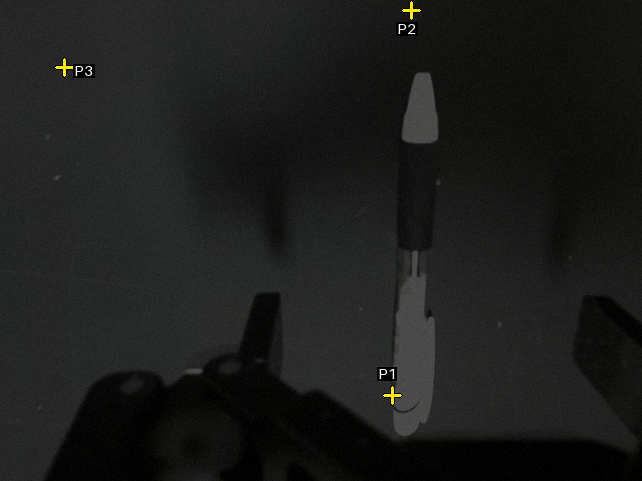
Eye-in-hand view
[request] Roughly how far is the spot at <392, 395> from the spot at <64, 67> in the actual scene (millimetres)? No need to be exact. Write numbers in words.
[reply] one hundred fifty-nine millimetres
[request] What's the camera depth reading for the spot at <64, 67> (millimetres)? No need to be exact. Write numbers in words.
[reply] one hundred sixty-five millimetres
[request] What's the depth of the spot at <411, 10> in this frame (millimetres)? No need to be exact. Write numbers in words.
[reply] one hundred fifty-seven millimetres
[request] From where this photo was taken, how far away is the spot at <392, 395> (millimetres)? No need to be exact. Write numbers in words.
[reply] two hundred eleven millimetres
